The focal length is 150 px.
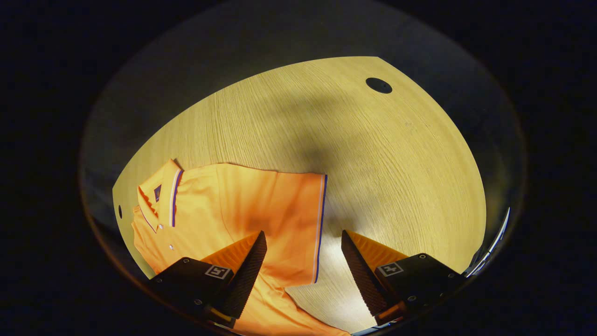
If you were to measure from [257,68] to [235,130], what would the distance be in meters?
0.171

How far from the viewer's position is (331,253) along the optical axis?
0.145 meters

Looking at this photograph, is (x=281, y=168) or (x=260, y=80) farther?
(x=260, y=80)

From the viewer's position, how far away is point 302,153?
178 mm

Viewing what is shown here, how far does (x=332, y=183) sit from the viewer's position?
0.545 feet

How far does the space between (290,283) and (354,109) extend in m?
0.279

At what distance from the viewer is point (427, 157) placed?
0.534ft

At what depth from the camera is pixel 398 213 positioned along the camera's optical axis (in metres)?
0.147

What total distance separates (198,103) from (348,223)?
36.3 centimetres

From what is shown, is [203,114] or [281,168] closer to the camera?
[281,168]

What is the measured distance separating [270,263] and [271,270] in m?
0.012

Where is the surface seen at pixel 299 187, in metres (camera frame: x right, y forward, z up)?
(0.000, 0.169, -0.020)

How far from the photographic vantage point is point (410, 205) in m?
0.148

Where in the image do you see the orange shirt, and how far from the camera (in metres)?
[219,210], 0.167 metres

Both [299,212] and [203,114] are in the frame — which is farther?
[203,114]

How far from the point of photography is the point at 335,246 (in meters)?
0.147

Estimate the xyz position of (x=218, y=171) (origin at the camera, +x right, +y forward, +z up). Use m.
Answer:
(-0.110, 0.182, 0.000)

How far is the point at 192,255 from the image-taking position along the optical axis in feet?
0.474
